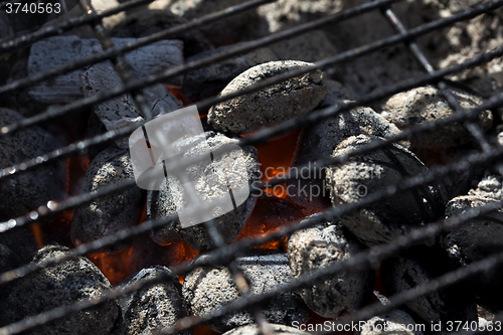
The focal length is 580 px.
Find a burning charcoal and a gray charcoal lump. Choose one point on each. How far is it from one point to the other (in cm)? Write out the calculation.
Burning charcoal: at (82, 48), depth ≈ 33.4 cm
Gray charcoal lump: at (225, 291), depth ≈ 25.8 cm
Offset across the image ≈ 15.0 cm
Depth offset = 33.4 - 25.8 = 7.6 cm
Total distance = √(offset across the image² + depth offset²) = √(15.0² + 7.6²) = 16.8 cm
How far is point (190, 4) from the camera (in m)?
0.395
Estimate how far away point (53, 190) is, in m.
0.317
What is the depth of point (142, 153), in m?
0.301
